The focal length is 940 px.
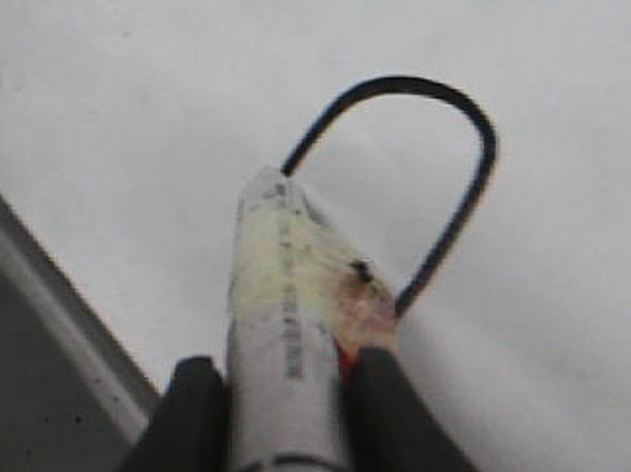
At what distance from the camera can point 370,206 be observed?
0.684 ft

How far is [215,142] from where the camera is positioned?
23.5cm

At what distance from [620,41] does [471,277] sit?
0.185 ft

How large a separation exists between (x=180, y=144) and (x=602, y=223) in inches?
4.44

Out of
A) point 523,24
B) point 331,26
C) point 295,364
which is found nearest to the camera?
point 295,364

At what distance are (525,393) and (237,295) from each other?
81 mm

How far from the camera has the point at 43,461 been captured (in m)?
1.176

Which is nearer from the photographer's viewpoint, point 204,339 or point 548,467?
point 548,467

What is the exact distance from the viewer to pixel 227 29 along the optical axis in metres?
0.224

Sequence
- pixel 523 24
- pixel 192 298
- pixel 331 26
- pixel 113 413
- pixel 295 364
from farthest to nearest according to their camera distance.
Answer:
pixel 113 413 → pixel 192 298 → pixel 331 26 → pixel 523 24 → pixel 295 364

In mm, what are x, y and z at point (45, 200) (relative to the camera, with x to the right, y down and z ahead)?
(-83, -11, 288)

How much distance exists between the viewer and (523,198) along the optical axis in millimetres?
184

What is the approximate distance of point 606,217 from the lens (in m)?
0.174

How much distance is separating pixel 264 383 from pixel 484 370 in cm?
10.2

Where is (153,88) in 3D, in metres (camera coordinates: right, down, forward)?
(-0.042, -0.039, 0.245)

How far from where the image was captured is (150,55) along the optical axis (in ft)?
0.799

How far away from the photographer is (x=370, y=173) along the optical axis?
0.678ft

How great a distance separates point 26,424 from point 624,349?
3.687 ft

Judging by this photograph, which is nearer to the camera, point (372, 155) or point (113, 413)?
point (372, 155)

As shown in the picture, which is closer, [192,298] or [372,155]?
[372,155]

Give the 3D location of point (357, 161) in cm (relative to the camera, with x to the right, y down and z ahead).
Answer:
(0.9, -1.6, 20.8)

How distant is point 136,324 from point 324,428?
7.12 inches

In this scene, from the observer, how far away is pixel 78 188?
10.85 inches
